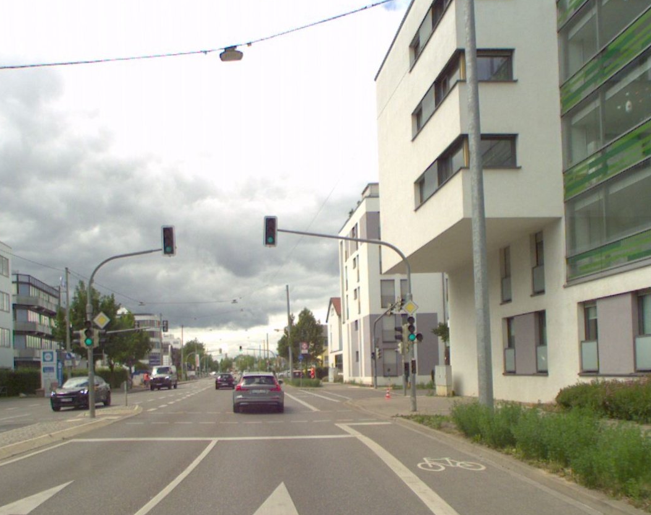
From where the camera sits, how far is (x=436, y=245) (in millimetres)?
24989

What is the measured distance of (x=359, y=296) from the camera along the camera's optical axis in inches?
2177

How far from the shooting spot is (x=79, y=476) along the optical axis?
826 cm

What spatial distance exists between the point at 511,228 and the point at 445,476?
15.7 meters

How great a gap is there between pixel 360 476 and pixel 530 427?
2.63 metres

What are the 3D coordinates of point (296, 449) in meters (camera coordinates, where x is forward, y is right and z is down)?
(11.20, -0.58, 3.67)

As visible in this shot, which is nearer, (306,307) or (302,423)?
(302,423)

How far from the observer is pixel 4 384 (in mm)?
48788

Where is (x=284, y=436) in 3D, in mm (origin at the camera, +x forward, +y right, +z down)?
(13618, -1001, 4150)

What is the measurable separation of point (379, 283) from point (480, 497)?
146 feet

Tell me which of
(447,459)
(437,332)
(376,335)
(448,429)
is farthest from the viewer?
(376,335)

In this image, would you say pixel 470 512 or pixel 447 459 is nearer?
pixel 470 512

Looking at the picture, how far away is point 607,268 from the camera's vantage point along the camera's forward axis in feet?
62.2

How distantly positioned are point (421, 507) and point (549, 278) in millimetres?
17175

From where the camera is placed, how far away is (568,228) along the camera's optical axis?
21.4 metres

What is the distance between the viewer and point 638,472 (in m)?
7.14

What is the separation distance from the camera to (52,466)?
9.24 metres

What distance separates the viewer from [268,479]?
8.13 m

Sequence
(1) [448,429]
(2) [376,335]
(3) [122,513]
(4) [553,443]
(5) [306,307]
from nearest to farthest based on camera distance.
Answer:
(3) [122,513] < (4) [553,443] < (1) [448,429] < (2) [376,335] < (5) [306,307]

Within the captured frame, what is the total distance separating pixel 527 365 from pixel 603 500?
17892 millimetres

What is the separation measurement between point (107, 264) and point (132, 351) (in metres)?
51.4

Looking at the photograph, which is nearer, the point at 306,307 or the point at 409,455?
the point at 409,455

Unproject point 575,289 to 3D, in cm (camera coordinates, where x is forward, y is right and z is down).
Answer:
(2037, 800, 114)
